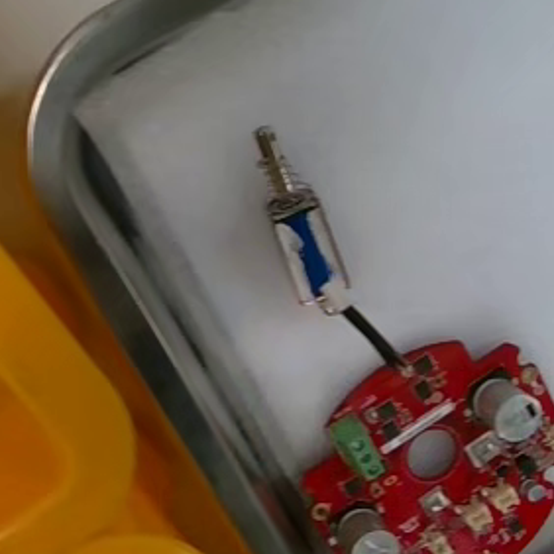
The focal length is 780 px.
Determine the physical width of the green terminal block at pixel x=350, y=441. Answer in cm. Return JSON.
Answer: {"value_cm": 1.1}
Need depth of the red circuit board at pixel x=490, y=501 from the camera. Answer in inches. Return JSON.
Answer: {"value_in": 10.5}
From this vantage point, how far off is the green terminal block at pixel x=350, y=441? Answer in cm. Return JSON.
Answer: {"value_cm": 24.5}
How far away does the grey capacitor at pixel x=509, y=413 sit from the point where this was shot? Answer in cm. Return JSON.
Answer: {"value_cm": 24.4}
